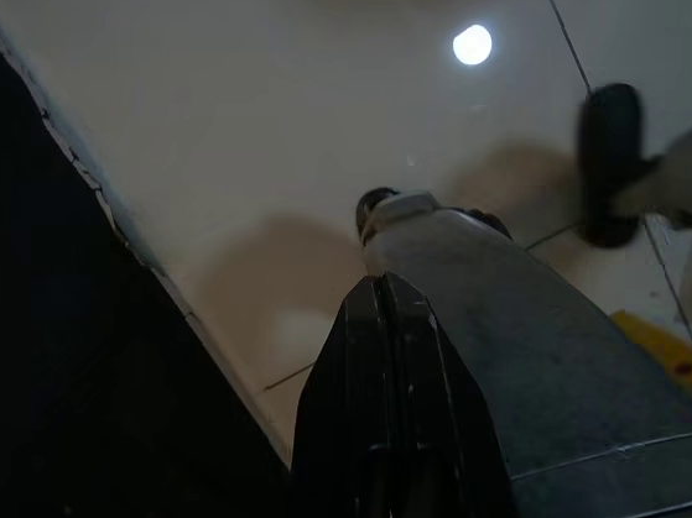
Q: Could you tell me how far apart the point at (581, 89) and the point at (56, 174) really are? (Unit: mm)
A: Measured point to point, the point at (581, 89) and the point at (56, 174) are 611 mm apart.
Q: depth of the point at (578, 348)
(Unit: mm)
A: Seen from the camera, the point at (578, 348) lies at a depth of 118 mm.
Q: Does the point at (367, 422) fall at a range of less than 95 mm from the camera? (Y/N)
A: Y
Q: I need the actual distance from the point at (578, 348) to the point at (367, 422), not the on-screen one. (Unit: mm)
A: From the point at (578, 348) to the point at (367, 422) it is 71 mm.
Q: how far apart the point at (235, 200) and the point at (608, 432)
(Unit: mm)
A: From the point at (235, 200) to the point at (608, 432) it is 525 mm.
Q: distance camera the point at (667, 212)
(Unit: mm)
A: The camera is separated from the point at (667, 212) by 464 mm.
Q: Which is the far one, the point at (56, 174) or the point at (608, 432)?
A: Looking at the point at (56, 174) and the point at (608, 432), the one further back is the point at (56, 174).
